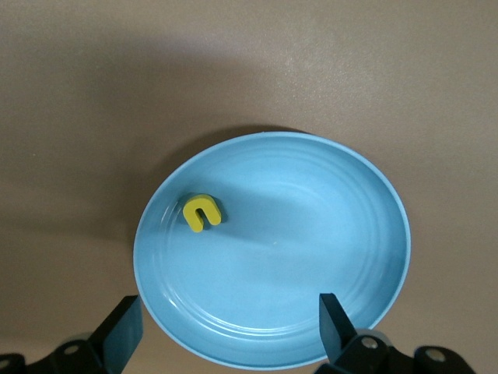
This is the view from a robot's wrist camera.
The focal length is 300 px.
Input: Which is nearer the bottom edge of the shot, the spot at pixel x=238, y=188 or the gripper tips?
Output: the gripper tips
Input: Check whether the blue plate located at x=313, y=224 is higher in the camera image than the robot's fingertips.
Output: yes
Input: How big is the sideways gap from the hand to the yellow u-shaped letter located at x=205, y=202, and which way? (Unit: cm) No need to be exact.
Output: 2 centimeters to the left
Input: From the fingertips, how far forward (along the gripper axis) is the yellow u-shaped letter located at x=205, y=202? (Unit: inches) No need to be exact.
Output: roughly 2 inches
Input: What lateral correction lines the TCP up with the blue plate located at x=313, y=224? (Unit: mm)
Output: 59 millimeters to the right
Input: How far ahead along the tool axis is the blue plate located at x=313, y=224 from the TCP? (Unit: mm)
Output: roughly 66 millimeters
